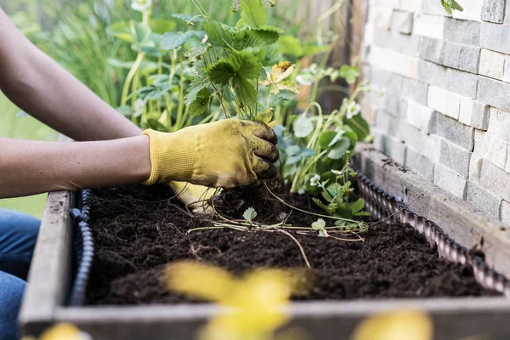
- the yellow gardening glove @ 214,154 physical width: 0.1 m
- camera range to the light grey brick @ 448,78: 1.5 m
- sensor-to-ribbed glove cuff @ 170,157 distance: 1.3 m
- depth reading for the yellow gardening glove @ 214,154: 1.3 m
